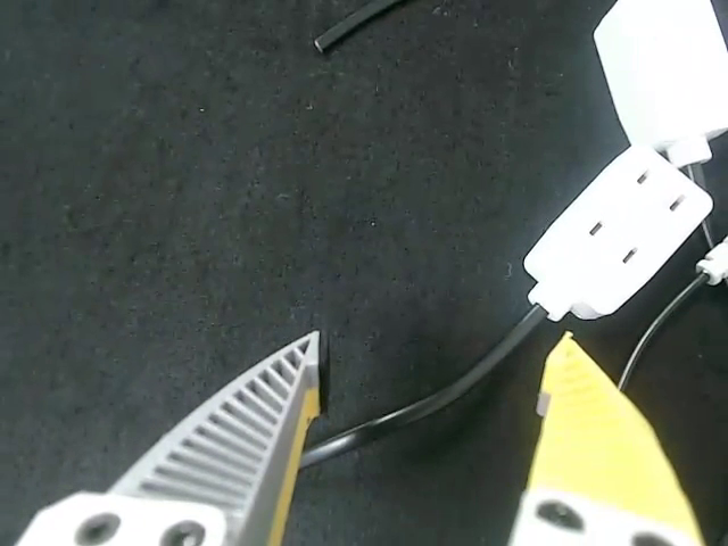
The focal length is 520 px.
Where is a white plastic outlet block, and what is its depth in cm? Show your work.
Position in the image: (633, 216)
Edge pixels: (546, 309), (678, 169)
Size in pixels = √((678 − 546)² + (309 − 169)²) = 192 px
Actual size ≈ 5.7 cm
Depth = focal length × actual size / size in pixels = 520 × 5.7 / 192 = 15.4 cm
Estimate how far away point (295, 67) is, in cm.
18.9
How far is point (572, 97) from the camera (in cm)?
18.3
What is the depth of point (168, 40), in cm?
19.4
